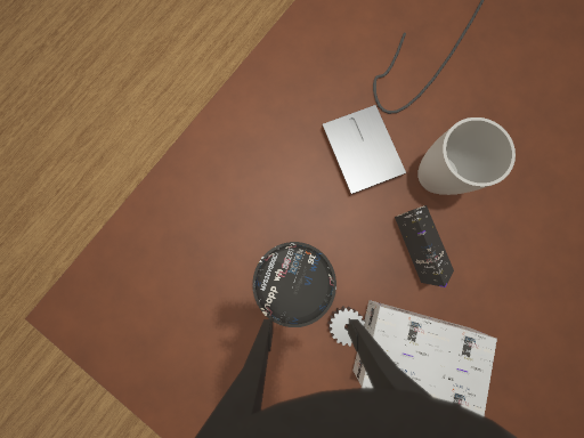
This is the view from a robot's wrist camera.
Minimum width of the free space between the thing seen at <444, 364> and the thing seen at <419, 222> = 47 millimeters
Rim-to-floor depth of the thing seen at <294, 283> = 16 millimeters
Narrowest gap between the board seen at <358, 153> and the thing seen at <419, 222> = 58 millimeters
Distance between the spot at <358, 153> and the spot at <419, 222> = 145 millimeters
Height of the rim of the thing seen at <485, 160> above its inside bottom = 99 millimeters
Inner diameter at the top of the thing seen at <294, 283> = 117 millimeters
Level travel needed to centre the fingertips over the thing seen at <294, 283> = 10 millimeters
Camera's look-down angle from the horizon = 82 degrees
